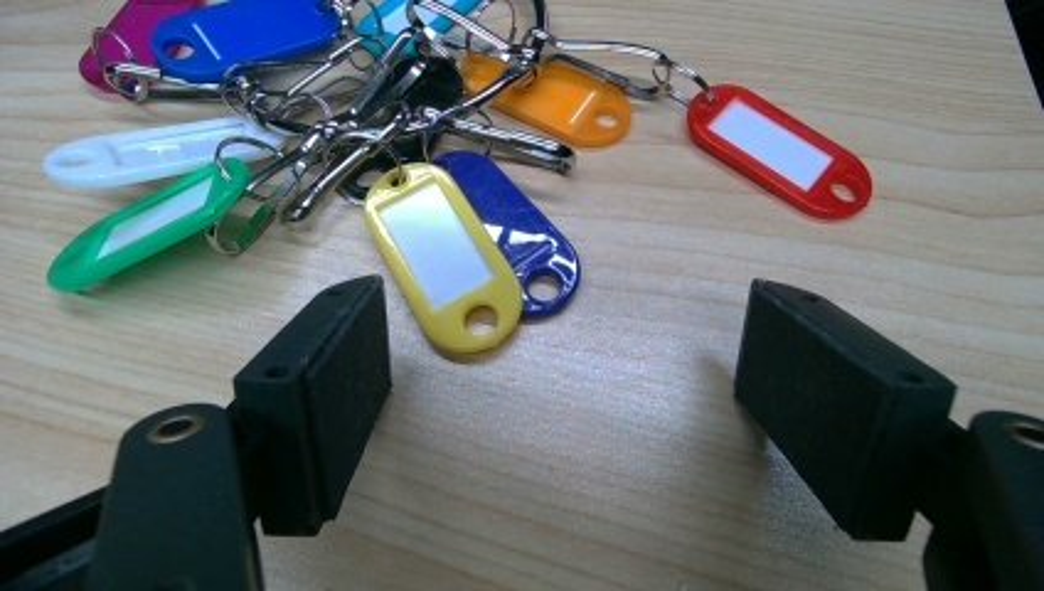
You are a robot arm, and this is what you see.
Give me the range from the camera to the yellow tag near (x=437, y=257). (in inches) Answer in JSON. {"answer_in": 4.4}
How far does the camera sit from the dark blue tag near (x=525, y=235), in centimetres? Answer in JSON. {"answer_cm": 11.7}
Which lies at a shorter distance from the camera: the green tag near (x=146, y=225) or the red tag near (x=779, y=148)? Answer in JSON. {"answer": "green tag"}
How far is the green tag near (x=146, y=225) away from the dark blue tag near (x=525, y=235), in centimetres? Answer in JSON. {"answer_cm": 7.8}
